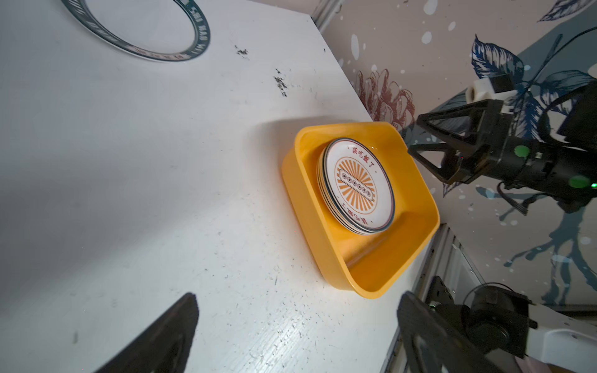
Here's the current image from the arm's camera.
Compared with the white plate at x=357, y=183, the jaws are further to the left in the image.
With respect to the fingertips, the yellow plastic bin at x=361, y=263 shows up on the right side of the frame.
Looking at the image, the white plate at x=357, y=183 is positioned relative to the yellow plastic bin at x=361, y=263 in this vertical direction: up.
